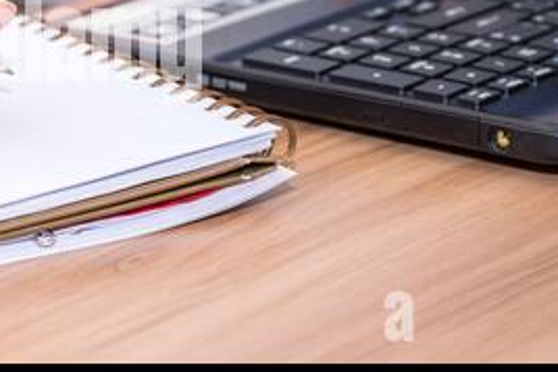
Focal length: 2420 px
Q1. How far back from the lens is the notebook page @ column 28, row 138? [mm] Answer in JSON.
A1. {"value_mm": 799}

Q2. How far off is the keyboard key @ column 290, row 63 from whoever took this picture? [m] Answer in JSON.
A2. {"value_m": 0.868}

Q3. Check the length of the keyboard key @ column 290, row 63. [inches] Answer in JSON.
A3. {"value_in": 1.3}

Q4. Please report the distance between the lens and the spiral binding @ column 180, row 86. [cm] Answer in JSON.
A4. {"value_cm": 83.9}

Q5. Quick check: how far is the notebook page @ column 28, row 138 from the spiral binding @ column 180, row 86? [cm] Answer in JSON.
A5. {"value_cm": 6.7}

